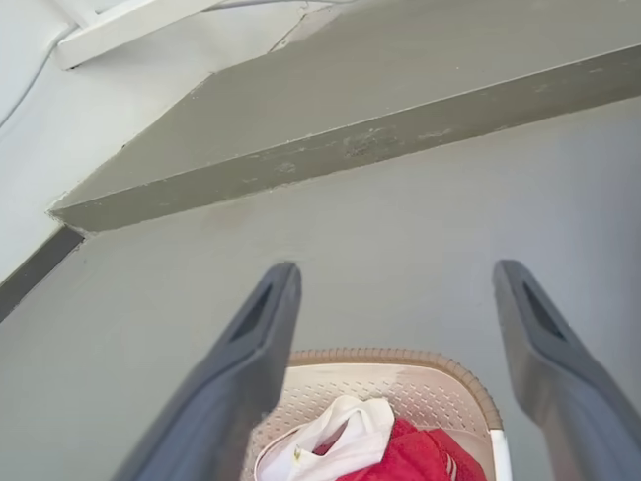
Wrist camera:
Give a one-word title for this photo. Laundry
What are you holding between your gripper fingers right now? Nothing, the gripper is open
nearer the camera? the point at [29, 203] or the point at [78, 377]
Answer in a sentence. Between the point at [78, 377] and the point at [29, 203], the nearer to the camera turns out to be the point at [78, 377].
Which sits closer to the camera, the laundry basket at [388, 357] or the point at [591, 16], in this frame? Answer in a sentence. Between the laundry basket at [388, 357] and the point at [591, 16], the one closer to the camera is the laundry basket at [388, 357].
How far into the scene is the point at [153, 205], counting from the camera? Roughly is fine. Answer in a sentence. The distance from the camera to the point at [153, 205] comes out to 81 cm.
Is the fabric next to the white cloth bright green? No, the fabric next to the white cloth is red.
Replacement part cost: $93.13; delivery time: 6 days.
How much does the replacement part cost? The replacement part costs $93.13.
